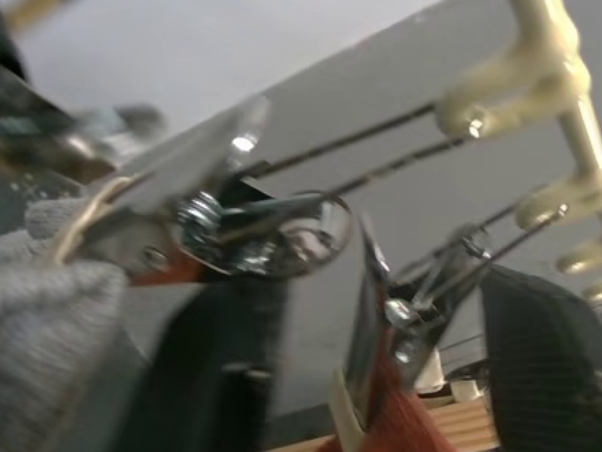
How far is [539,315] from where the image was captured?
0.270 ft

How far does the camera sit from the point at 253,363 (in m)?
0.06

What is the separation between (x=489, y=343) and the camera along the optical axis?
0.296 feet

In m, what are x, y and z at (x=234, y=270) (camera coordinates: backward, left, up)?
(-0.092, 0.011, -0.007)

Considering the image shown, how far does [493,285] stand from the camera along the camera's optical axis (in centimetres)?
9.8

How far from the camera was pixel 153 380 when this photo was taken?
63 millimetres

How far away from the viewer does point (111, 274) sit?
8.0 centimetres

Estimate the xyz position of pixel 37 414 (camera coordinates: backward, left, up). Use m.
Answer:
(-0.074, 0.035, -0.025)

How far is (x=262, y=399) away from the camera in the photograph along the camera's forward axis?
0.07 metres

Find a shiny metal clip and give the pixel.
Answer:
(372, 306)

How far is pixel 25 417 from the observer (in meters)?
0.07

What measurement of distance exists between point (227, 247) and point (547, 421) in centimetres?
5.7
